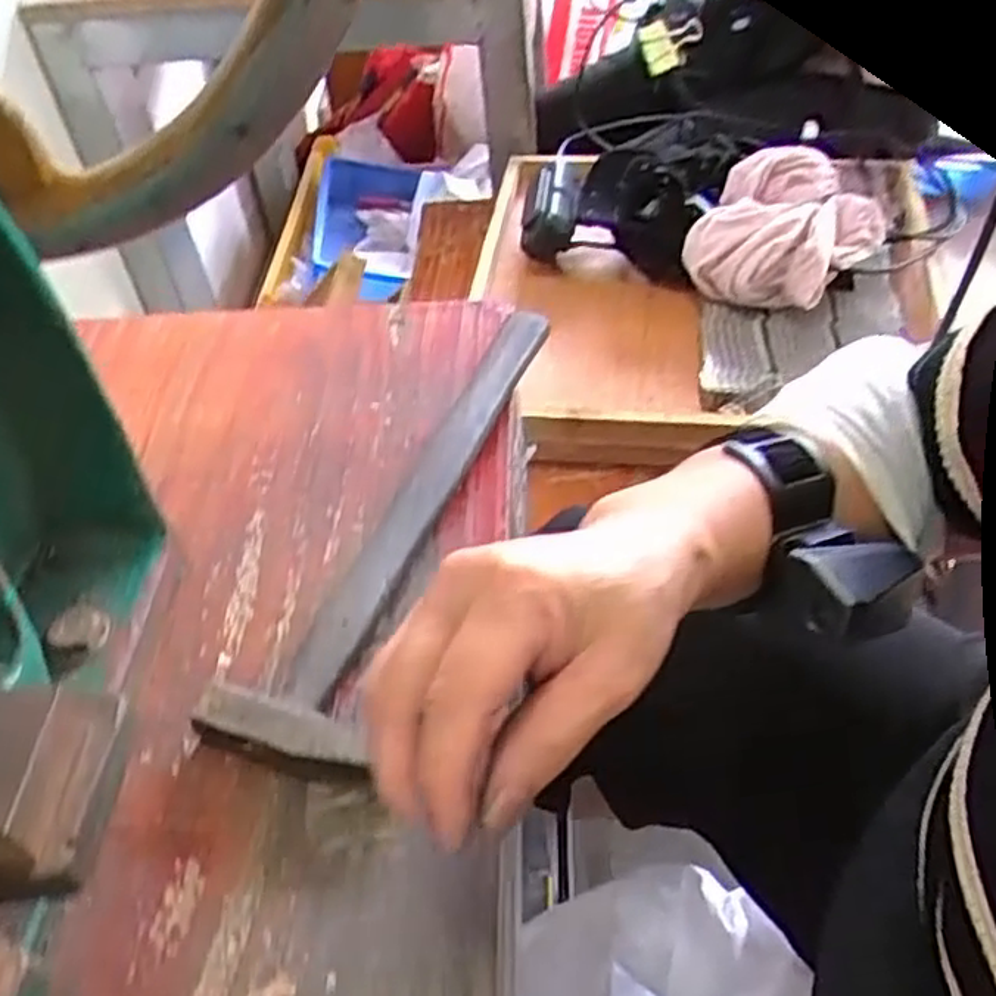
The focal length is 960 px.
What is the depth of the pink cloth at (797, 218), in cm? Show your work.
Edge pixels: (688, 230), (888, 230)
True size ~ 16.8 cm
Size in the image = 888 - 688 = 200 px
Distance = focal length * true size / size in the image = 960 * 16.8 / 200 = 80.6 cm
